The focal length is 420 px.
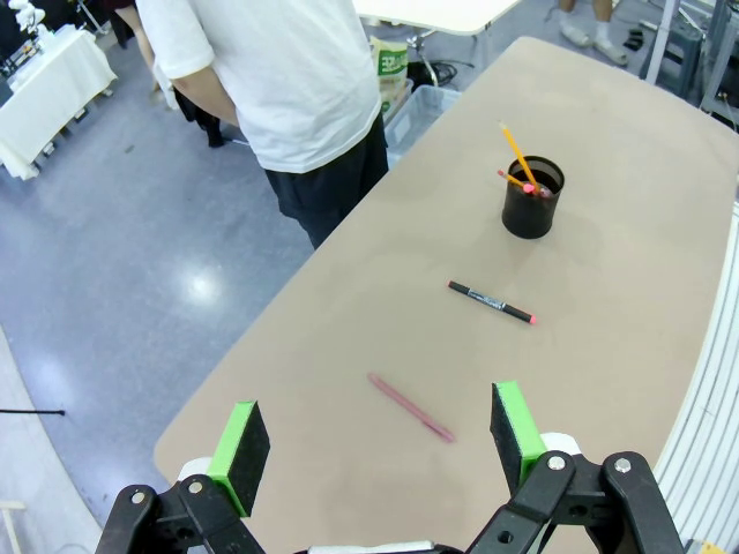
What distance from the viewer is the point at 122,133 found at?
2679 millimetres

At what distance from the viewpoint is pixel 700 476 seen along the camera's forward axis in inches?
19.58

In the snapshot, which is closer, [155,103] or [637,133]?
[637,133]

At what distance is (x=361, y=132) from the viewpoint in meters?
0.91

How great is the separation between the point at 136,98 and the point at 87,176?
86.3cm

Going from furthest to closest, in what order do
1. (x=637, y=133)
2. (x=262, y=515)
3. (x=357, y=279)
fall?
(x=637, y=133) → (x=357, y=279) → (x=262, y=515)

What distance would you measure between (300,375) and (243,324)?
121.4cm

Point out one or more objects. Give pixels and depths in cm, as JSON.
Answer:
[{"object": "reddish pencil", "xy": [410, 405], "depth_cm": 52.9}, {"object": "person", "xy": [277, 80], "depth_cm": 70.7}, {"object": "table", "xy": [624, 345], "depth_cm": 51.0}, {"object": "black pen", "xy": [492, 301], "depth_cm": 57.1}, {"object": "holder", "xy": [530, 208], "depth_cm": 55.4}]

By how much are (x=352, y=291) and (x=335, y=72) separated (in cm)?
44.8

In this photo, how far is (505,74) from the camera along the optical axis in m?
0.81

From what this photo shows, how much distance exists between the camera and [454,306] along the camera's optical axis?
1.920 feet

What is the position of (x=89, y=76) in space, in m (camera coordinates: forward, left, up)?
(2.816, 2.509, 1.846)

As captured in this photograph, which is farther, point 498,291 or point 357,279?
point 357,279

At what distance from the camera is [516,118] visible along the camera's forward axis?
2.425ft

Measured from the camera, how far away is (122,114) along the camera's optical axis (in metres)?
2.83

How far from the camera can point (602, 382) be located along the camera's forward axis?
1.624 feet

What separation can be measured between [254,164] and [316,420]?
1904mm

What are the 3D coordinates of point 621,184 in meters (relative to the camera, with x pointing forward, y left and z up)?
(0.631, -0.441, 0.174)
